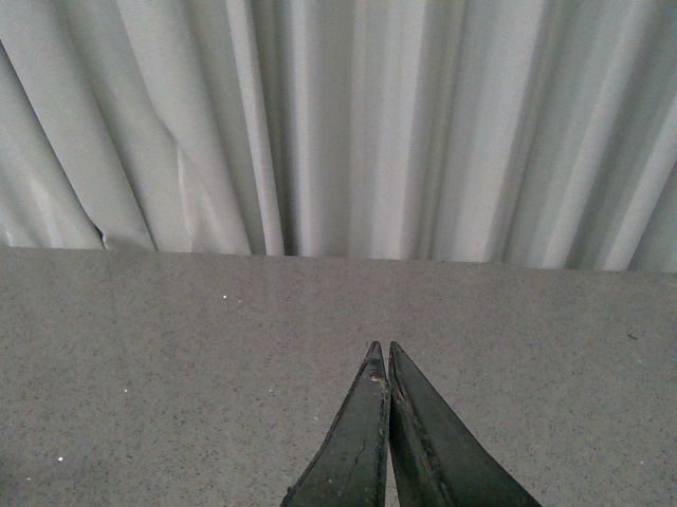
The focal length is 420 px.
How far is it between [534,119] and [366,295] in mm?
340

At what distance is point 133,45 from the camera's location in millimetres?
502

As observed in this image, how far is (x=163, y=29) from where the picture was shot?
485 mm

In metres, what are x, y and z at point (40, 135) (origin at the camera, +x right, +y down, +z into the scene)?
(-0.413, -0.170, 0.577)

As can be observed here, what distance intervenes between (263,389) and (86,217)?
1.423ft

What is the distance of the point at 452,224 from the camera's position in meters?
0.674

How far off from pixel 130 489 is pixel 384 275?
40.7cm

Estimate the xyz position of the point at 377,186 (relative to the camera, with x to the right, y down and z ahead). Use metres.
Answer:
(0.058, -0.109, 0.638)

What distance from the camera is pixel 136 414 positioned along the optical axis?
16.25 inches

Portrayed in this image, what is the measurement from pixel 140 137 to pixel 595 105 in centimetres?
61.7

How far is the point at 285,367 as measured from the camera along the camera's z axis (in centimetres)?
46.8

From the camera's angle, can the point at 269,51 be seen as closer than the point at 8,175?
Yes

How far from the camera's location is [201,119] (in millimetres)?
549

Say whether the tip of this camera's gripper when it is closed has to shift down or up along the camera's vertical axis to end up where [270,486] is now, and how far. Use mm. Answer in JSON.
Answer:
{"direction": "down", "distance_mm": 170}

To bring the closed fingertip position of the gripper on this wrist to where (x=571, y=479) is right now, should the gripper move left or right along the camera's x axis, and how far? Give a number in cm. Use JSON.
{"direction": "right", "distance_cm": 19.4}

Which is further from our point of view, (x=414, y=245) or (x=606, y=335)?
(x=414, y=245)

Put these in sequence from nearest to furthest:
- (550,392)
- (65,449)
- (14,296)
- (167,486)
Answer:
(167,486) < (65,449) < (550,392) < (14,296)

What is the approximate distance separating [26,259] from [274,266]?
390 millimetres

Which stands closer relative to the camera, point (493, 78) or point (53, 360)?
point (53, 360)

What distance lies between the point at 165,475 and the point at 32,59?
493 millimetres

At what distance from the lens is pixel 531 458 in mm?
377

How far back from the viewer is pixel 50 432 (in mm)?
395

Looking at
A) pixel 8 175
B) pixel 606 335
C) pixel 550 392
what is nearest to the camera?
pixel 550 392

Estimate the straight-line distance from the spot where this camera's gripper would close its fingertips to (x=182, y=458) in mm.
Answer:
349

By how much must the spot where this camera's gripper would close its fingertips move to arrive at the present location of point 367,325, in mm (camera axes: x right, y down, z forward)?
(28, 62, 428)

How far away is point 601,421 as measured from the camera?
16.17 inches

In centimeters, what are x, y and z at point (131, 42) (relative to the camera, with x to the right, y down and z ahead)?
(-25.0, -26.1, 50.3)
